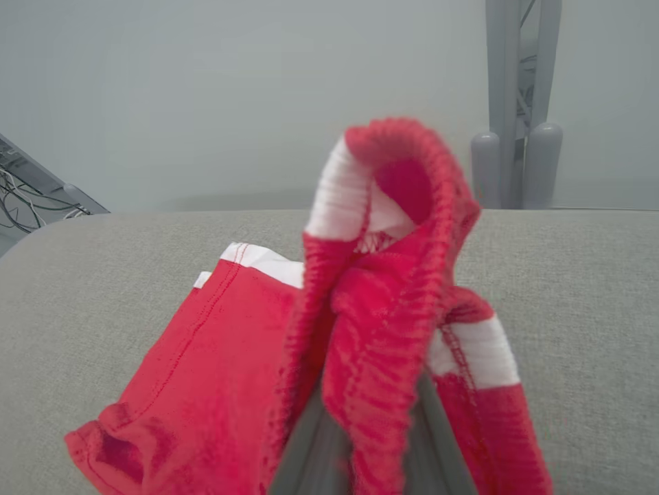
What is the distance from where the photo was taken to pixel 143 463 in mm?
174

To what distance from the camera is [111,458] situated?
0.601ft

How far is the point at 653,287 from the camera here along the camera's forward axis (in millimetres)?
137

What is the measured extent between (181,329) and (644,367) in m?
0.255

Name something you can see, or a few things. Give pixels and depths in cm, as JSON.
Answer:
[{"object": "garment", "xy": [204, 385], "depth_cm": 19.6}]

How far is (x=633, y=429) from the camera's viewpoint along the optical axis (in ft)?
0.352

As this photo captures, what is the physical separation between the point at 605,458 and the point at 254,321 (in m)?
0.185

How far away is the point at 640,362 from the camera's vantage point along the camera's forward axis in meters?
0.120

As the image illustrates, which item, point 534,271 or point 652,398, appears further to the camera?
point 534,271

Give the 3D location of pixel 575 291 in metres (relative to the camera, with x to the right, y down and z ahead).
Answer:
(0.122, 0.021, 0.153)

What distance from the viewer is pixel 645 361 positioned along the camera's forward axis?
120mm

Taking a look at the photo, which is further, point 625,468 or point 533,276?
point 533,276

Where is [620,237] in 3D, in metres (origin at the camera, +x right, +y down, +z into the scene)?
(0.154, -0.006, 0.162)

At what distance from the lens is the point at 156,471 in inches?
6.73

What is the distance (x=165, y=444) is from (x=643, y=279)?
255mm

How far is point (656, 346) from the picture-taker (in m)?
0.121

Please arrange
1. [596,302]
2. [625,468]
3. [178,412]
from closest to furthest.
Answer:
[625,468] → [596,302] → [178,412]

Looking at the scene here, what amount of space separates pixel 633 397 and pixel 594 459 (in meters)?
0.030
